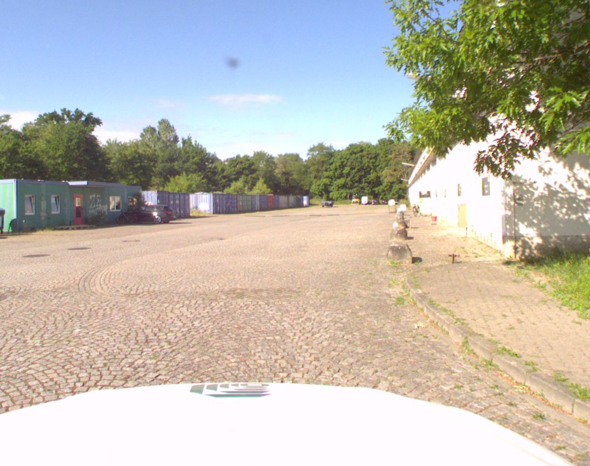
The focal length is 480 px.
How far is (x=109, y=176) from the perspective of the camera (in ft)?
225

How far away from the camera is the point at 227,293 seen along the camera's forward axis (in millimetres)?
7956

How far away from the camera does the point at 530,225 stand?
10288mm

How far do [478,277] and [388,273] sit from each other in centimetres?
195

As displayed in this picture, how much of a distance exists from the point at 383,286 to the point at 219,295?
284cm

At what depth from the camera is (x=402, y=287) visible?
861cm

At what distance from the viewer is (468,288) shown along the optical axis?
304 inches

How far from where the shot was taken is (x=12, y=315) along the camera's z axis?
6342mm

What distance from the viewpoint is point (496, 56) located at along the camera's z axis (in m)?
5.71

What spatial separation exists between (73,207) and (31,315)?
27084mm

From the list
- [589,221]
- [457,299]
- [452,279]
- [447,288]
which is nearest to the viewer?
[457,299]

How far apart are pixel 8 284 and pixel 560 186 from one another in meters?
10.9

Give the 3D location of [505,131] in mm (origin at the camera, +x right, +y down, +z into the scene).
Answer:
(3009, -1496, 7601)

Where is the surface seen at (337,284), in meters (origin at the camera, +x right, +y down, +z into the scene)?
(0.67, 0.87, 8.80)

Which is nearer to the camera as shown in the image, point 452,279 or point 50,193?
point 452,279

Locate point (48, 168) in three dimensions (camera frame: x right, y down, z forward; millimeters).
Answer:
(-29797, -7536, 54167)

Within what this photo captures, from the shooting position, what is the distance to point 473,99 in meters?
7.33

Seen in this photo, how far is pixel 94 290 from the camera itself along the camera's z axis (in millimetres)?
8489

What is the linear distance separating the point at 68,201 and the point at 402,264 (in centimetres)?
2612

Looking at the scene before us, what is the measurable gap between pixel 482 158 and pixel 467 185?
851 centimetres

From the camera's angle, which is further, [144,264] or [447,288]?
[144,264]

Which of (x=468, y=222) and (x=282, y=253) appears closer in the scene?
(x=282, y=253)

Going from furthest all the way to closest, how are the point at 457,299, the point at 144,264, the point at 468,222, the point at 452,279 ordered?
1. the point at 468,222
2. the point at 144,264
3. the point at 452,279
4. the point at 457,299
